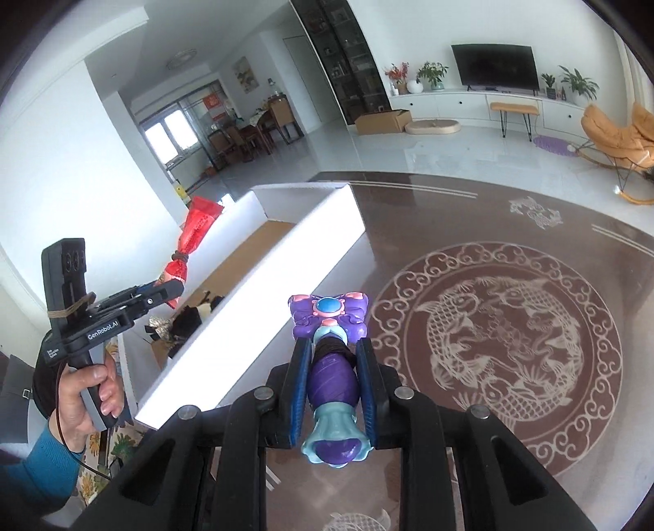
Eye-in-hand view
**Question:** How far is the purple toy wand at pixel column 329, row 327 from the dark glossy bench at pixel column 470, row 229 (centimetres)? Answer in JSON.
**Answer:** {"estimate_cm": 37.8}

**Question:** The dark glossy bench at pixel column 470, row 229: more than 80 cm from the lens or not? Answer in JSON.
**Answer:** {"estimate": false}

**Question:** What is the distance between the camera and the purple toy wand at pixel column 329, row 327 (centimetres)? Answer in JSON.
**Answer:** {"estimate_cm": 13.5}

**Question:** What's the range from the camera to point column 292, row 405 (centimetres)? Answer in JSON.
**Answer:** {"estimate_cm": 7.9}

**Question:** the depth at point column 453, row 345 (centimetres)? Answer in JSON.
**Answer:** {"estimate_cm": 27.4}

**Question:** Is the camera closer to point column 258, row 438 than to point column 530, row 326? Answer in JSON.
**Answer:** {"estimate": true}

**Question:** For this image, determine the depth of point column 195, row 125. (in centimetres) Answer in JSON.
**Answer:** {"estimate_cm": 398.0}

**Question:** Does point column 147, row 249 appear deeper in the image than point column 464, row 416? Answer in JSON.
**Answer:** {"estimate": true}

